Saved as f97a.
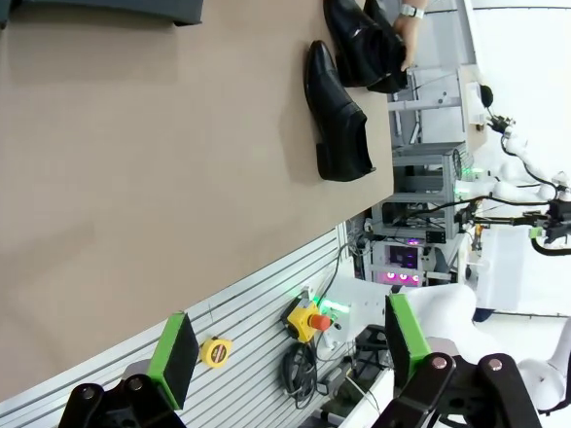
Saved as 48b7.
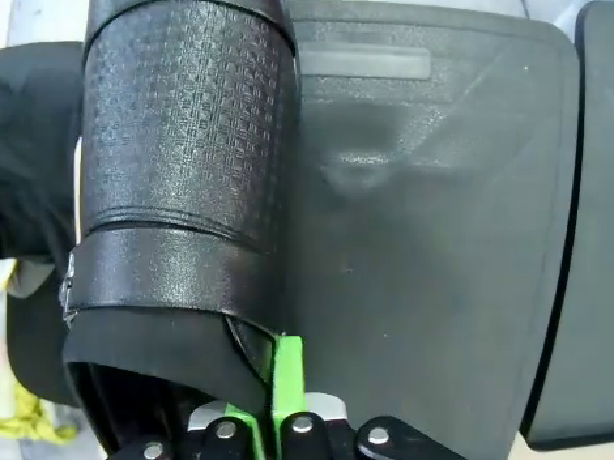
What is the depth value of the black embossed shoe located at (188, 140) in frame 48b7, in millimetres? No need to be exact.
128

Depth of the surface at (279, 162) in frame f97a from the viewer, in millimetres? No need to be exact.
585

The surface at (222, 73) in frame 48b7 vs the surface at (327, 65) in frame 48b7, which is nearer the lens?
surface at (222, 73) in frame 48b7

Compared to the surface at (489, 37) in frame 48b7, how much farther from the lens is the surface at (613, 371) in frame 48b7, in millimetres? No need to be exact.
37

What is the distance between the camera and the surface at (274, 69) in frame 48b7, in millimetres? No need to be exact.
146

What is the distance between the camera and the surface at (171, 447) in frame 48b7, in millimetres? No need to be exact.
99

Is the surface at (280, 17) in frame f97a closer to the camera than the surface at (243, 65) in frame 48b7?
no

